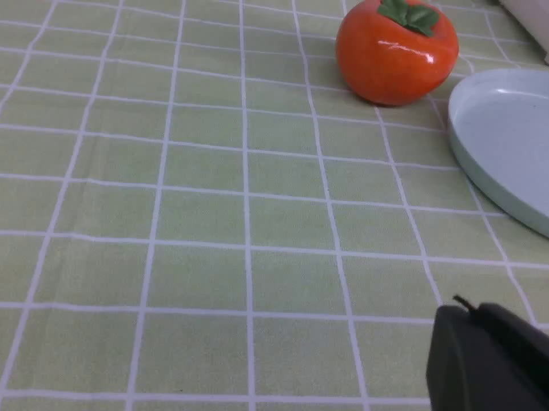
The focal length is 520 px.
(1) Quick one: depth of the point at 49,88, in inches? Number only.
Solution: 12.5
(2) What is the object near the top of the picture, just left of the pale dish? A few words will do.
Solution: a tomato
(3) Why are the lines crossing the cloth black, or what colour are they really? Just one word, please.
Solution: White
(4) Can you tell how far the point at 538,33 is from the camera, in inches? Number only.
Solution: 18.5
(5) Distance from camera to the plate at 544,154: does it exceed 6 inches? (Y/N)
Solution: Y
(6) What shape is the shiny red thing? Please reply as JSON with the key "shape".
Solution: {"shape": "round"}
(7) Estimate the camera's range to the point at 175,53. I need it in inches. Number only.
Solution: 14.7
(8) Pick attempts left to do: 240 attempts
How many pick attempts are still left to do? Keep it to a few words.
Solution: 240 attempts
